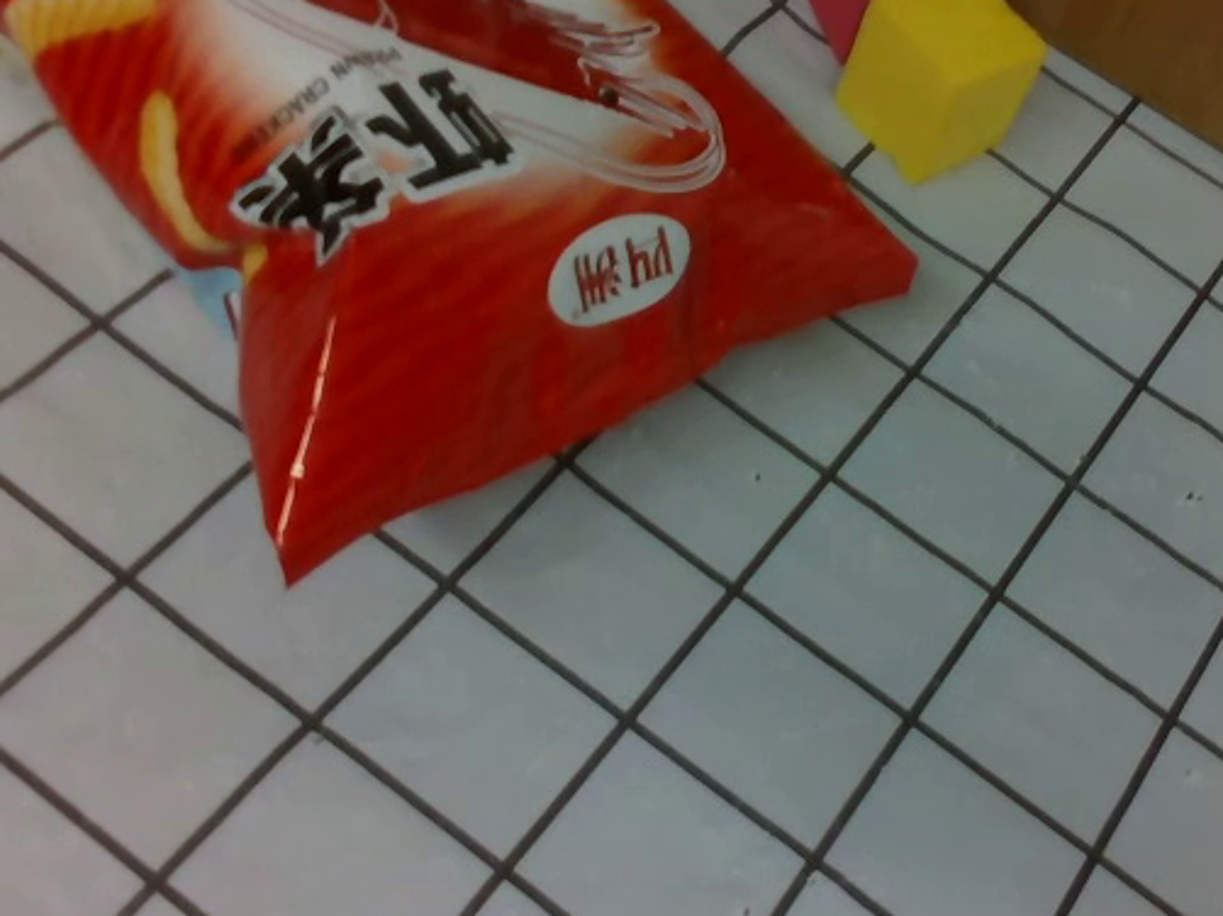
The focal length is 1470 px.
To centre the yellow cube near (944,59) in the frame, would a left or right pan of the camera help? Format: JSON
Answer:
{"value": "right"}
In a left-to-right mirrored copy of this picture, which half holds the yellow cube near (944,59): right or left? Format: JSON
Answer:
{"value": "left"}
